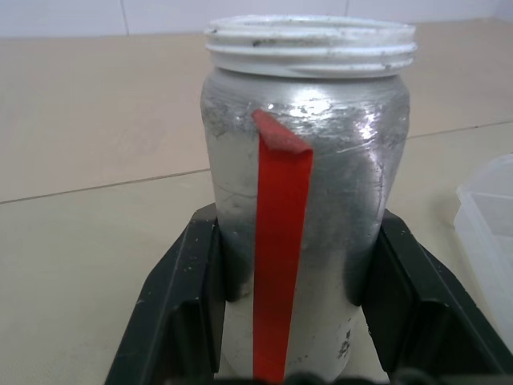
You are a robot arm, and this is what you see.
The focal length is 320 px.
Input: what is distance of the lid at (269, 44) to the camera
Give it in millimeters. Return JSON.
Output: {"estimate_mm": 55}
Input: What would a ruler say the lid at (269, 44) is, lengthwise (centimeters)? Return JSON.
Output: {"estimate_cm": 4.1}
